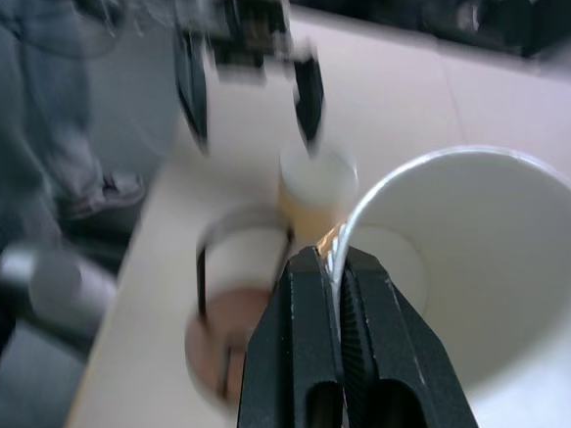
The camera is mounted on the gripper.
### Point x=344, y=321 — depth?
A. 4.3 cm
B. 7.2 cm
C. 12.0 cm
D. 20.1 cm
B. 7.2 cm

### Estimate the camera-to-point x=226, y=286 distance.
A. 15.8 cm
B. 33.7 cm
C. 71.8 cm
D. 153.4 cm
B. 33.7 cm

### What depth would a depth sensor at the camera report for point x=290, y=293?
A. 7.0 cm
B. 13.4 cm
A. 7.0 cm

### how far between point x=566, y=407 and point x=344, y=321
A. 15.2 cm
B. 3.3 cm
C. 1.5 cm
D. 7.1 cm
D. 7.1 cm

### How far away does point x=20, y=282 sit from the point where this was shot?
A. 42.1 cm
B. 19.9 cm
A. 42.1 cm

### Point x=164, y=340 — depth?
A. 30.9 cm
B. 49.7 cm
A. 30.9 cm

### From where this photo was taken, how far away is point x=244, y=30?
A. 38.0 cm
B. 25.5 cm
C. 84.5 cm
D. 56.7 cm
B. 25.5 cm

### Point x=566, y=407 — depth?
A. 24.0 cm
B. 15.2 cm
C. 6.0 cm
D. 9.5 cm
D. 9.5 cm

